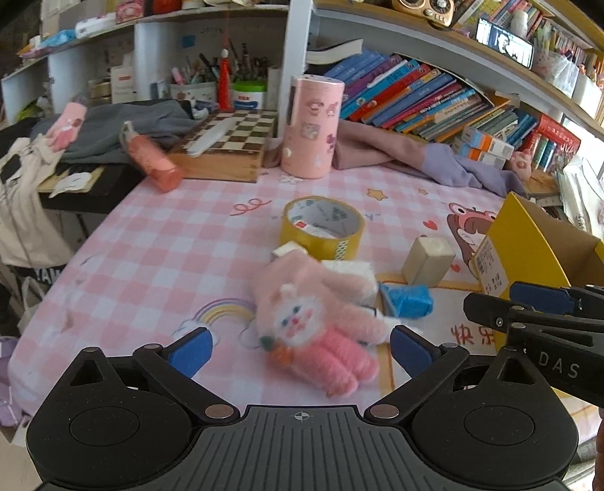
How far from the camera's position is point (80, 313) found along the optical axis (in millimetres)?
215

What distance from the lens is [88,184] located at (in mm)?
356

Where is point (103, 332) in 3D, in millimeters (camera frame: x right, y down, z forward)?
(-186, 66, 208)

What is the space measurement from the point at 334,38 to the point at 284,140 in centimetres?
47.4

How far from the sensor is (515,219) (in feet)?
0.826

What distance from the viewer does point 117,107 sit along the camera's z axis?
1.517 feet

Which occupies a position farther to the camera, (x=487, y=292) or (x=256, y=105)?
(x=256, y=105)

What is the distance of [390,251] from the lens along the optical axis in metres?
0.339

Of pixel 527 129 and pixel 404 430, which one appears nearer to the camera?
pixel 404 430

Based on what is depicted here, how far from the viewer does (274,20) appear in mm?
581

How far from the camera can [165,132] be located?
42.1 cm

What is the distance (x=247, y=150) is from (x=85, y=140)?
368 millimetres

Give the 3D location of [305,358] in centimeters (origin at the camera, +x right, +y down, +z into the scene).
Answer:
(0.1, 7.1, 19.6)

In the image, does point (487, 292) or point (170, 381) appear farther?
point (487, 292)

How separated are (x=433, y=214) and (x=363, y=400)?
33.5 centimetres

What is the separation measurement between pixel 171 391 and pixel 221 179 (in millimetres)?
389

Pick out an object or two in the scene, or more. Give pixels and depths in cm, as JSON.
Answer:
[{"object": "counter", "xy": [159, 257], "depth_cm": 28.5}, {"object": "orange bottle", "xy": [151, 159], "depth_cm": 35.1}, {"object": "pink knitted glove", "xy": [317, 325], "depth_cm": 20.1}, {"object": "chessboard", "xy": [230, 140], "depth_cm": 41.9}]

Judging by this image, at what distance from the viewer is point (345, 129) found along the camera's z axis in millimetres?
504
